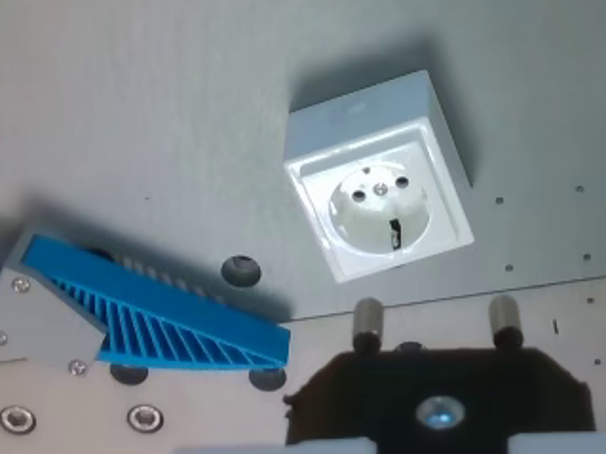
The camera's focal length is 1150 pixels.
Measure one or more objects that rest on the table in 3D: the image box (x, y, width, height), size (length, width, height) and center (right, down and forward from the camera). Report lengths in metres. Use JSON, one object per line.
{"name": "white power socket", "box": [285, 70, 188, 213], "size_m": [0.064, 0.061, 0.050], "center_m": [0.034, -0.025, 0.475]}

